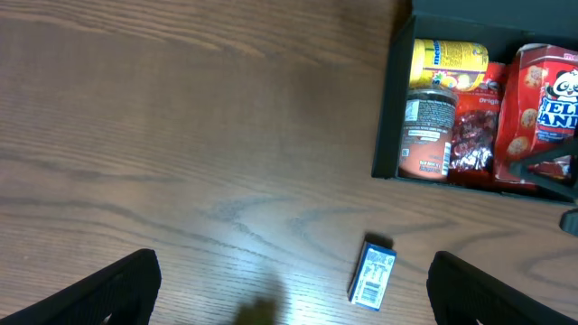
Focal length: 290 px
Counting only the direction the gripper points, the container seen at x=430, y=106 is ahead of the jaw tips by 10 inches.
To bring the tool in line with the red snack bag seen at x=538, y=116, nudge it right.
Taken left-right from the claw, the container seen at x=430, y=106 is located 6 inches to the right.
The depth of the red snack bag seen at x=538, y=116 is 12 inches.
